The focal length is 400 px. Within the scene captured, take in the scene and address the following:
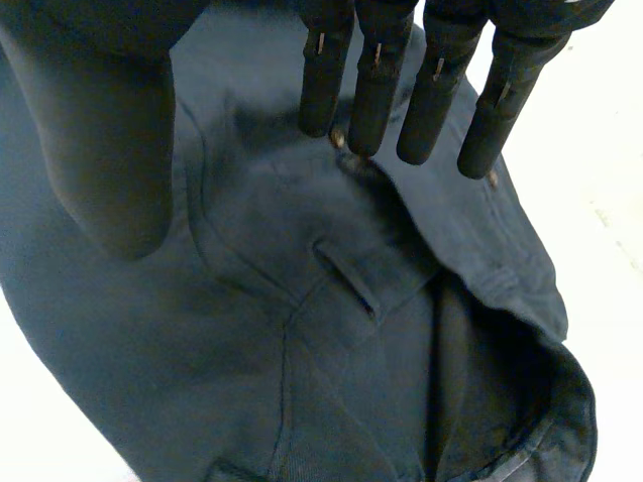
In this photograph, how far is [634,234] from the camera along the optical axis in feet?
1.74

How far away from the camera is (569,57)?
23.41 inches

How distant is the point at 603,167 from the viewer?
0.56 meters

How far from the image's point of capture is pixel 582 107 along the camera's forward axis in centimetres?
58.2

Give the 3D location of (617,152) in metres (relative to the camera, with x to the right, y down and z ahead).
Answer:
(0.410, -0.122, 0.548)

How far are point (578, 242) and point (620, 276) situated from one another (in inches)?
2.59

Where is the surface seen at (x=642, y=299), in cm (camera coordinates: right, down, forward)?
(40.4, 7.4, 50.0)

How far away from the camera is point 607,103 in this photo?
21.96 inches

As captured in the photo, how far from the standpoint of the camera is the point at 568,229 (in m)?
0.52

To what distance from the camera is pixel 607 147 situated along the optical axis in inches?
21.95

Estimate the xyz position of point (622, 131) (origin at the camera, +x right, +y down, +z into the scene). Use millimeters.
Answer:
(414, -151, 543)

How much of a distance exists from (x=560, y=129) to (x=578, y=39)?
130mm

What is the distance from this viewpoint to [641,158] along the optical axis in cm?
52.5

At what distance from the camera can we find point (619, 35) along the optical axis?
1.788 feet
